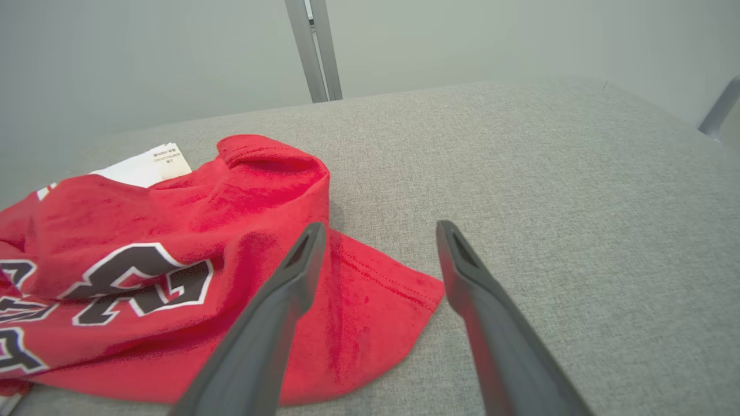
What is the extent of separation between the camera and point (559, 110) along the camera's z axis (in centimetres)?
30.6

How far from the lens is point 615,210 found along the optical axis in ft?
0.656

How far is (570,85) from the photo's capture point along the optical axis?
35.8 centimetres

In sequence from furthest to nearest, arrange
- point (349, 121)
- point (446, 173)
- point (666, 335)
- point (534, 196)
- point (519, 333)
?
point (349, 121) > point (446, 173) > point (534, 196) > point (666, 335) > point (519, 333)

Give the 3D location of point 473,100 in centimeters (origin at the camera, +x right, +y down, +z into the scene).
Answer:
(12.6, -12.9, 34.6)

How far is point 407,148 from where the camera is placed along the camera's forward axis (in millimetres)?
274

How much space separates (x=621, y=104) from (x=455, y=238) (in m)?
0.355

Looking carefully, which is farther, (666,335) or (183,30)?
(183,30)

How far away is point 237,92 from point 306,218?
63.3cm

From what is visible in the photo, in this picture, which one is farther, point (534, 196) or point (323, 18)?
point (323, 18)

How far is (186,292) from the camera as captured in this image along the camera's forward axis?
0.540 feet

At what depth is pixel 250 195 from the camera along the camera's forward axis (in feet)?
0.656

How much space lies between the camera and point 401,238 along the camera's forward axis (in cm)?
19.8

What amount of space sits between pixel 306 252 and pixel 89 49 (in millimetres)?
837

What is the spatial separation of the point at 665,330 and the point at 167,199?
13.11 inches

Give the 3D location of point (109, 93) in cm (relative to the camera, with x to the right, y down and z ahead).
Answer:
(-61.3, -26.4, 64.4)

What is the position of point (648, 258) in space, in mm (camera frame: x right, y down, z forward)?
(174, 33, 172)

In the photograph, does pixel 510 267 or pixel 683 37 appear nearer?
pixel 510 267

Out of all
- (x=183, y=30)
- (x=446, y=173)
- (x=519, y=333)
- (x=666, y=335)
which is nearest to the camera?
(x=519, y=333)

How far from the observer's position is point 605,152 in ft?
0.809

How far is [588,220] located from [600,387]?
0.358 ft

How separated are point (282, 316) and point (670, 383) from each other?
18.6 centimetres

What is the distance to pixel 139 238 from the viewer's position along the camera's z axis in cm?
17.4
